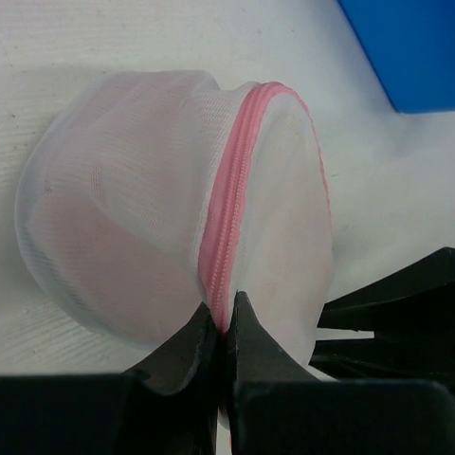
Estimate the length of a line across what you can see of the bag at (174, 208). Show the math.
Real size ~ 17.8 cm
Edges: (18, 191), (330, 226)
Size in pixels = sqrt((330 - 18)**2 + (226 - 191)**2) = 314 px
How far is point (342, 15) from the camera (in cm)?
38.8
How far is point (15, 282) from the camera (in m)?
0.217
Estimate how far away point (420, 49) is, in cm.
36.0
